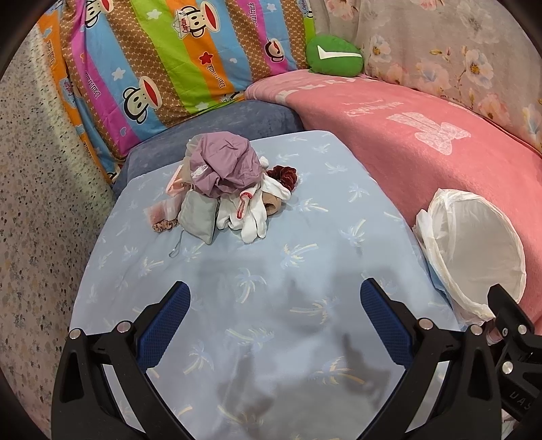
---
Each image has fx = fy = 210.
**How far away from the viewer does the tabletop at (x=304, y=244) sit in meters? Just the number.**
0.298

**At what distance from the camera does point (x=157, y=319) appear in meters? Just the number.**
0.072

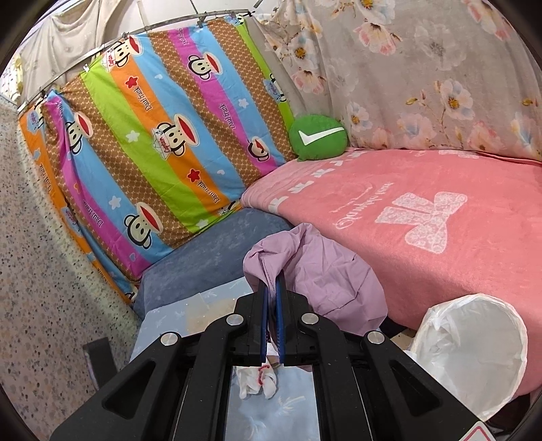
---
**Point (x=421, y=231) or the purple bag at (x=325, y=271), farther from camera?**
point (x=421, y=231)

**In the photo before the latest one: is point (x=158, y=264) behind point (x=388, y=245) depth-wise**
Yes

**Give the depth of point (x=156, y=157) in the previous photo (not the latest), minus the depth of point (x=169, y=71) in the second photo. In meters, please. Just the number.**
-0.095

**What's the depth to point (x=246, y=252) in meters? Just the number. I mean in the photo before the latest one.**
0.305

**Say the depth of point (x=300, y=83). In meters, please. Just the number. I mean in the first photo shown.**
0.836

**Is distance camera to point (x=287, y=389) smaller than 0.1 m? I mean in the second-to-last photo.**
No

